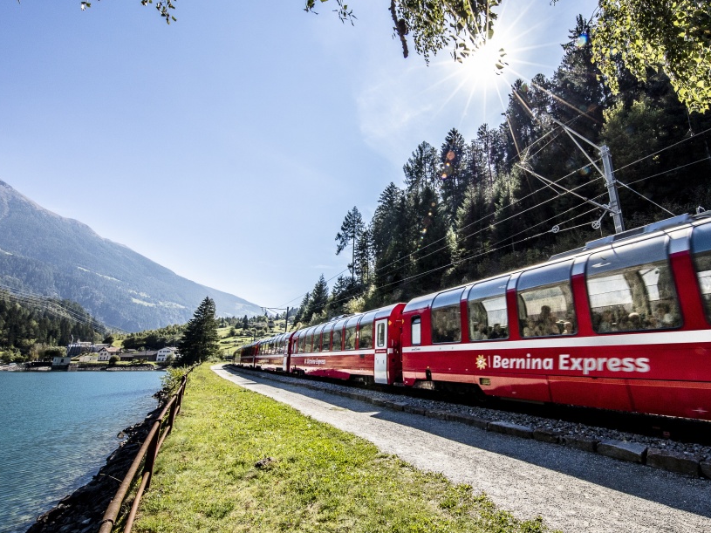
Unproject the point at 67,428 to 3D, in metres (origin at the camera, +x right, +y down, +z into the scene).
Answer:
(-14.60, 8.25, 18.77)

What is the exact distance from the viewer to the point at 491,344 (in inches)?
376

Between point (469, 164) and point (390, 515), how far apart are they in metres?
62.2

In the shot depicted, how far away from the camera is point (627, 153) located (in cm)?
2676

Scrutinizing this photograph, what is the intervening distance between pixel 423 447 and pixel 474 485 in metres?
1.87

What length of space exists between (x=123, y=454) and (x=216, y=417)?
12.1 feet

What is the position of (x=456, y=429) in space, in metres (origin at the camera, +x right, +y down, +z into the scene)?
(2.01, 3.27, 7.66)

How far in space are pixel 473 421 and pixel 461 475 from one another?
10.3 feet

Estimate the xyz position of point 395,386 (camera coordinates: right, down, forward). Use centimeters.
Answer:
(165, 501, 1593)

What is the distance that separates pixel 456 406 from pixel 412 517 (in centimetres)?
699

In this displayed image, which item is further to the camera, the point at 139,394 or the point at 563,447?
the point at 139,394

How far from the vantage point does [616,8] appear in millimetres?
6807

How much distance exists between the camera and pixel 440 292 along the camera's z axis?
12.4 m

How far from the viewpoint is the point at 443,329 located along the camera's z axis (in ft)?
37.8

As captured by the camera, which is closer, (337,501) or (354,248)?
(337,501)

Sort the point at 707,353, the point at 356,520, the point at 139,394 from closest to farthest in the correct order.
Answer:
the point at 356,520 → the point at 707,353 → the point at 139,394

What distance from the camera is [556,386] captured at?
7.72m

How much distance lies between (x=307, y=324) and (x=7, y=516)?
2526 inches

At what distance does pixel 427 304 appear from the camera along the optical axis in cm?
1260

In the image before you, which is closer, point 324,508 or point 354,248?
point 324,508

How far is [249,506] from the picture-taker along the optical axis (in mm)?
4472

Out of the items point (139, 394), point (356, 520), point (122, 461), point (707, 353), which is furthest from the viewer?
point (139, 394)

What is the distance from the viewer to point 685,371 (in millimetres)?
5815
